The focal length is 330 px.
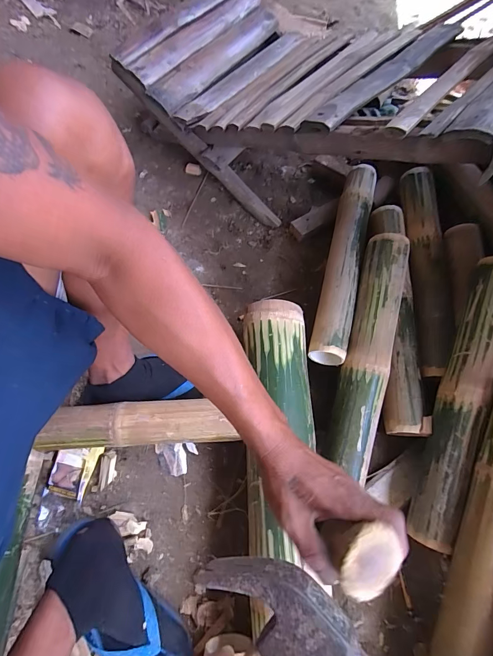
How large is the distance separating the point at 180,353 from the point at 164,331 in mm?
24

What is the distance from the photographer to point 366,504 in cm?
27.3

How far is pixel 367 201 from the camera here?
2.298ft

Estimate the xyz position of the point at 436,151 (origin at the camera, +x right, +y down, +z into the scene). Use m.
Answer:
(0.249, -0.232, 0.433)

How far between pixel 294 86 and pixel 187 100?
245 millimetres

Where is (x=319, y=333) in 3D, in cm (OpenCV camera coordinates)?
(12.9, 1.0, 58.0)

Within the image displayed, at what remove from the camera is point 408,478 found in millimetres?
584

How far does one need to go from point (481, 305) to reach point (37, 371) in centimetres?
64.2

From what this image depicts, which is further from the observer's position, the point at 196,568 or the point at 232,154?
the point at 232,154

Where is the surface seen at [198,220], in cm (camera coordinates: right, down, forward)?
(-11.6, -25.6, 78.9)

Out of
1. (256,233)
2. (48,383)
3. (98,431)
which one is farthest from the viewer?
(256,233)

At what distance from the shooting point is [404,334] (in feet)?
2.041

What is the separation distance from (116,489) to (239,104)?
0.792 metres

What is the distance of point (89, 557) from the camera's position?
1.460 feet

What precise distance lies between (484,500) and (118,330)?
557mm

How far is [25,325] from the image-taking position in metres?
0.314

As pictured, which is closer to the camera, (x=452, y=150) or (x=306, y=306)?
(x=452, y=150)

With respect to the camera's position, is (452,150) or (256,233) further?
(256,233)

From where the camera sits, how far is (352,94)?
54.3cm

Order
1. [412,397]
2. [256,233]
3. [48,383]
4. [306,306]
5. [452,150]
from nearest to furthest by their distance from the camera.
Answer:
[48,383], [452,150], [412,397], [306,306], [256,233]

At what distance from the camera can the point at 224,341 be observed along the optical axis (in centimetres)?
28.7

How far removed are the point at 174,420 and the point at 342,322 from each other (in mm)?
324

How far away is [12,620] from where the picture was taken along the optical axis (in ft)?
1.602
